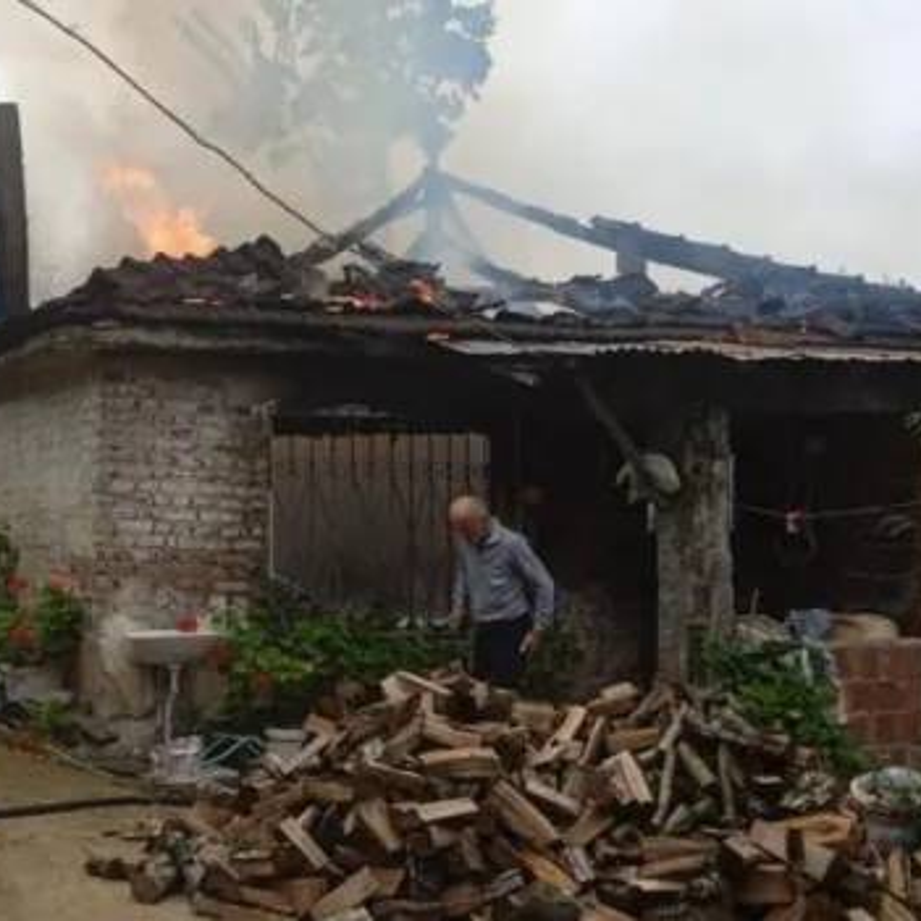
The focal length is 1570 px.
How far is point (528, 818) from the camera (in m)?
6.59
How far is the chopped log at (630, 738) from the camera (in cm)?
718.0
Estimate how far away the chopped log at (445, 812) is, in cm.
653.5
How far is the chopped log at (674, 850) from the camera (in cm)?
663.3
